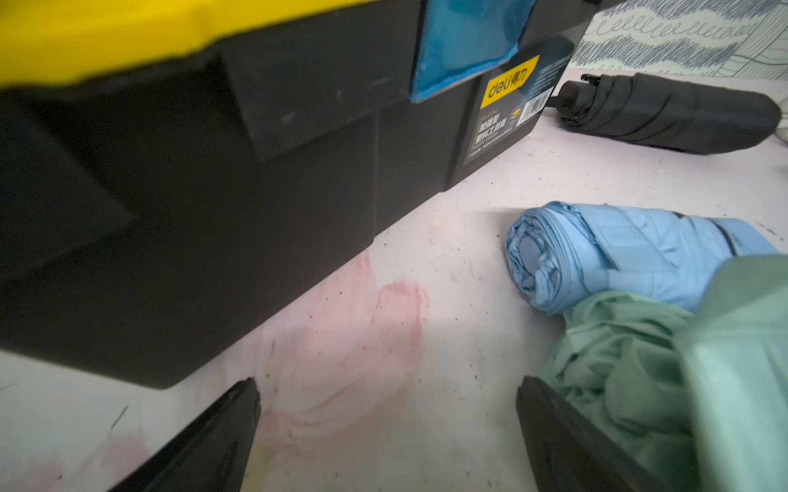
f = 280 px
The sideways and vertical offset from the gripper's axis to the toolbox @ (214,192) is 1.8 inches left and 2.6 inches up.
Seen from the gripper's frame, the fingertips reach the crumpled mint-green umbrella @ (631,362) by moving 3.2 inches right, 0.5 inches up and 0.1 inches forward.
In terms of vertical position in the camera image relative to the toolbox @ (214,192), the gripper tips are further down.
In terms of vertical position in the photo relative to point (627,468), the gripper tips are further up.
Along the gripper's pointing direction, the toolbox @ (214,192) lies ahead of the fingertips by 0.3 inches.
